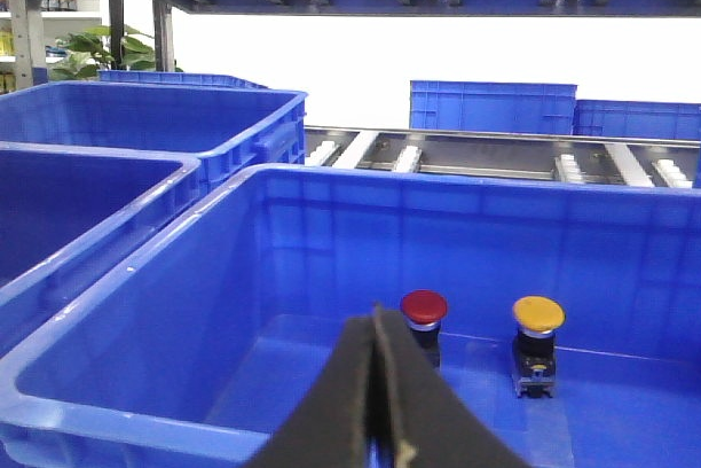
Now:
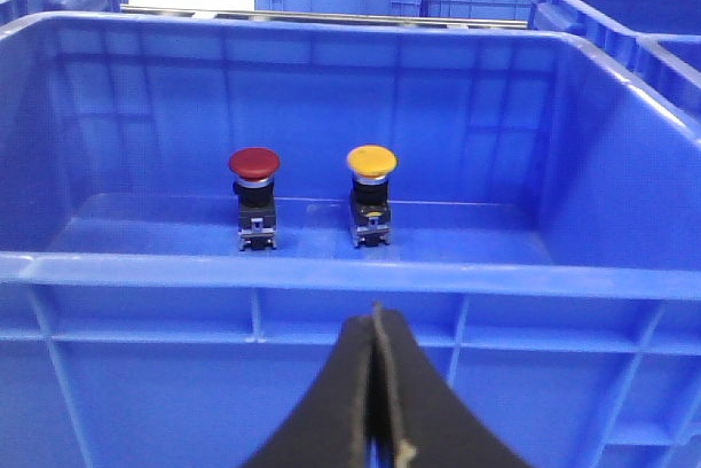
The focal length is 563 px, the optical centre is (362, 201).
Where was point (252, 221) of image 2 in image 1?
hidden
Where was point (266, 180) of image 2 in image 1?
[434, 324]
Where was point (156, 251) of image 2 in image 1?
hidden
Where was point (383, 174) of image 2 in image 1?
[549, 329]
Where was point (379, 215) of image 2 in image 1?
[544, 368]
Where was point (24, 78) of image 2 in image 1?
[239, 222]
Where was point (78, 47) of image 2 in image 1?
[281, 193]
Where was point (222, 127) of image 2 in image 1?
[393, 265]
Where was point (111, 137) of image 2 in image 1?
[297, 266]
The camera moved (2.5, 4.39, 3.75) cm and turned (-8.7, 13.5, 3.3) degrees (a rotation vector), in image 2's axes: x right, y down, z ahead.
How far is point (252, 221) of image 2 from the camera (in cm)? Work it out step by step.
In image 1: hidden, so can't triangulate
Estimated depth ≈ 44.5 cm
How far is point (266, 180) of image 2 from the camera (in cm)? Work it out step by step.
In image 1: (434, 324)
Lens distortion: small
Without the rotation = (434, 324) rotated by (8.7, -13.5, -3.3) degrees = (305, 236)
Disparity in y = 236 − 180 = 56 px
Pixels from centre = 236 − 201 = 35 px
Depth = (focal length × move down − pixels from centre × move ahead) / disparity = (563 × 4.39 − 35 × 3.75) / 56 = (2471.57 − 131.25) / 56 = 2340.32 / 56 = 41.8 cm
